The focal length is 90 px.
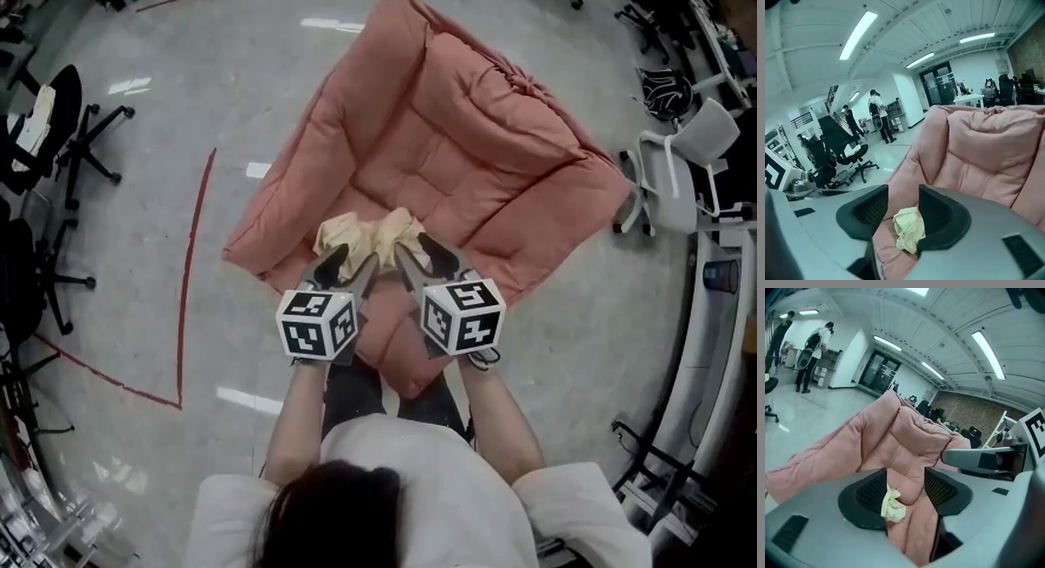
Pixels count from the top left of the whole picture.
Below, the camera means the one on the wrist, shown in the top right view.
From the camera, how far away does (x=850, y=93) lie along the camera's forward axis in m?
4.10

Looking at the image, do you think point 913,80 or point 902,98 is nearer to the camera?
point 902,98

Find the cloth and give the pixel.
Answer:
(908, 227)

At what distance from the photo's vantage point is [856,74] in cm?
280.3

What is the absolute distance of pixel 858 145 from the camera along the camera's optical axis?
5.658 ft

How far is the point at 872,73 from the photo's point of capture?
3245 mm

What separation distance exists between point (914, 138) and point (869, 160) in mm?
1396

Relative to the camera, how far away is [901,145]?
2.41 m

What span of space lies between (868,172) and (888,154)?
2.269ft

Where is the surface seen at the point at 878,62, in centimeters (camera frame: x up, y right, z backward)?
(290.2, -99.6, -260.7)

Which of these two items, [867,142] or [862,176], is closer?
[862,176]

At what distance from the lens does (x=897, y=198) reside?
0.36m

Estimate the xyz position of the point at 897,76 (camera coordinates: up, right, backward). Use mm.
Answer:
(2653, -311, -3186)

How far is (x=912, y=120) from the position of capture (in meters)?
3.69

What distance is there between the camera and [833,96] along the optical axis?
445.0 centimetres

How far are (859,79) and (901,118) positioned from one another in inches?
93.55

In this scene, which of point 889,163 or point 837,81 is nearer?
point 889,163

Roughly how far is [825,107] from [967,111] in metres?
10.02
